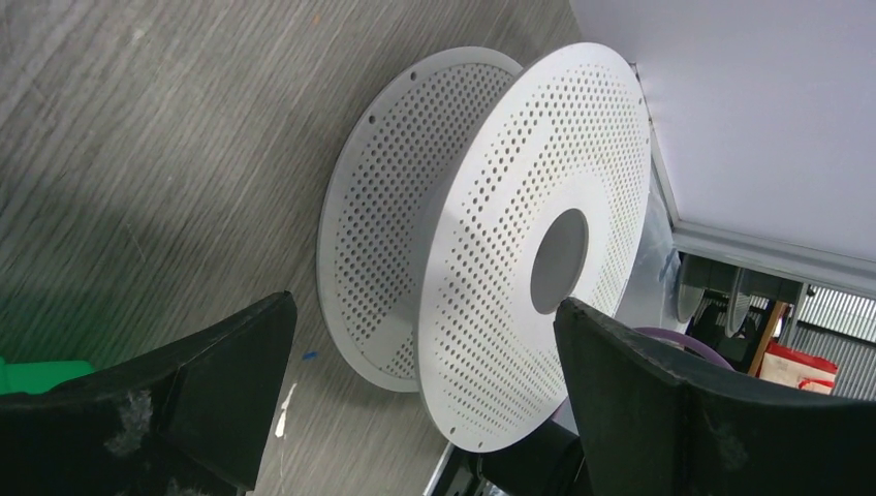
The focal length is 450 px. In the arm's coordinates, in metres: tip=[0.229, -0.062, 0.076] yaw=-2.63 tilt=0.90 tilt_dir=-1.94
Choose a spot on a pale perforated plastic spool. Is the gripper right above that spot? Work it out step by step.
Pale perforated plastic spool: pixel (558, 155)
Spot straight below the gripper: (419, 305)
Offset right in the picture ≈ 0.079 m
Offset up in the picture ≈ 0.043 m
Picture right, in the arm's axes = (cos(yaw), sin(yaw)) = (cos(-2.63), sin(-2.63)) = (-0.872, -0.490)
Picture up, in the arm's axes = (-sin(yaw), cos(yaw)) = (0.490, -0.872)
Move = offset right · picture right + offset up · picture up = 0.079 · (-0.872, -0.490) + 0.043 · (0.490, -0.872) = (-0.048, -0.076) m
Target = tip + move = (0.229, -0.062) + (-0.048, -0.076) = (0.181, -0.138) m
Length of the move = √((-0.048)² + (-0.076)²) = 0.090 m
Lined up (within 0.02 m)? 0.090 ≥ 0.02, so no
